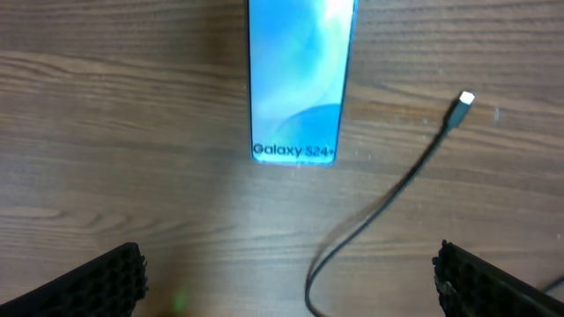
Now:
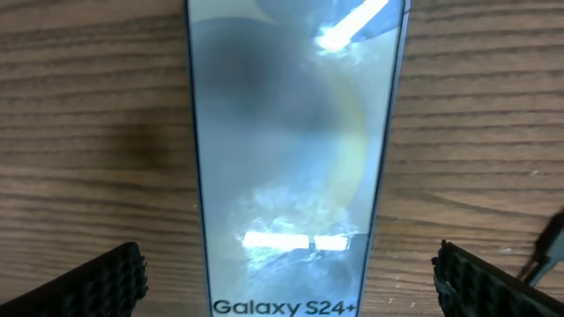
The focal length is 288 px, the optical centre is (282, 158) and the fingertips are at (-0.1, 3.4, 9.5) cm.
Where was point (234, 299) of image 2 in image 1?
[265, 144]
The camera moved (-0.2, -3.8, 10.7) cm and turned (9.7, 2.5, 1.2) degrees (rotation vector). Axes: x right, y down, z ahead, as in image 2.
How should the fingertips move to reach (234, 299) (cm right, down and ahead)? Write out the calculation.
Match in image 1: (265, 144)
Lens distortion: small
With the camera's turn undone = (265, 144) rotated by (-9.7, -2.5, -1.2) degrees = (252, 193)
Parallax in y = 193 - 299 = -106 px
Pixels from centre = 193 - 158 = 35 px
Depth = (focal length × move down - pixels from centre × move ahead) / parallax = (288 × (-3.8) - 35 × 10.7) / (-106) = (-1094.4 - 374.5) / (-106) = -1468.9 / (-106) = 13.9 cm
Right of the camera = (x - centre x) × depth / focal length = (234 - 282) × 13.9 / 288 = -2.3 cm
Down from the camera = (y - centre y) × depth / focal length = (299 - 158) × 13.9 / 288 = 6.8 cm
Offset = (right, down, depth) - fingertips = (-2.3, 6.8, 13.9) - (-0.1, 3.4, 9.5) = (-2.2, 3.4, 4.4) cm
Between the fingers? no
